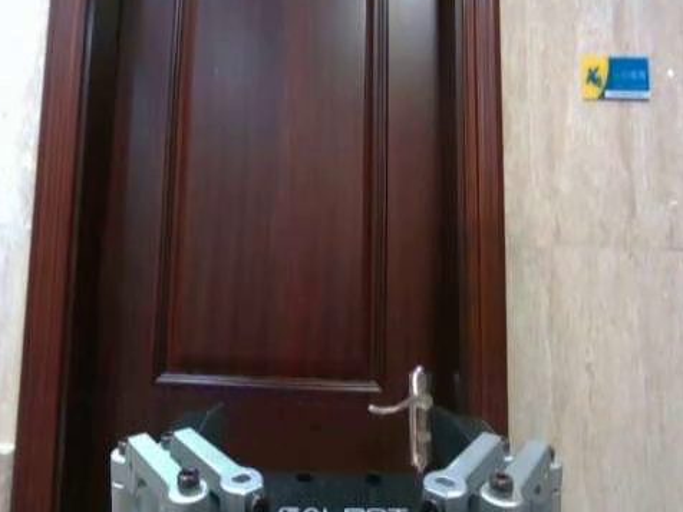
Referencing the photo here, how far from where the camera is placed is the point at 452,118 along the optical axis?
2.975 feet

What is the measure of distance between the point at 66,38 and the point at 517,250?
853 mm

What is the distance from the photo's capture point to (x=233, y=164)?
3.047 ft

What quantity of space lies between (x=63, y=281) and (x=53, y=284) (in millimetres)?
16

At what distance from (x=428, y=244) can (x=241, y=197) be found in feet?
1.230

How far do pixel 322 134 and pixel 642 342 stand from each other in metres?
0.636

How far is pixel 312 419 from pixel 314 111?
0.460 m

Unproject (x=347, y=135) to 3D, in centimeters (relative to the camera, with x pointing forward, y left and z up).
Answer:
(95.3, -1.1, 18.3)

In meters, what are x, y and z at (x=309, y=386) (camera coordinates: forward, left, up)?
(0.872, 0.062, -0.183)

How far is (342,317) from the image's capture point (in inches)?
35.55

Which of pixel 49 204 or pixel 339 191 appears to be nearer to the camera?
pixel 49 204

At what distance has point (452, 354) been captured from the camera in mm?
856

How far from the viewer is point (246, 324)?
88.7 cm

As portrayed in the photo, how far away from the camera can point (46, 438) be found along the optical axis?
71.7cm

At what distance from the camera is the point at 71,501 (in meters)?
0.757

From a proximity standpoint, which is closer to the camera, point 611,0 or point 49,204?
point 49,204

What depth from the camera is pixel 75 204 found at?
781 mm

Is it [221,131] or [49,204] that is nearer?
[49,204]

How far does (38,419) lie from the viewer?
718 millimetres

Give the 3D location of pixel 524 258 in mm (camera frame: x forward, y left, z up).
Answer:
(837, -316, -4)

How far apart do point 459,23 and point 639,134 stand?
0.355 meters
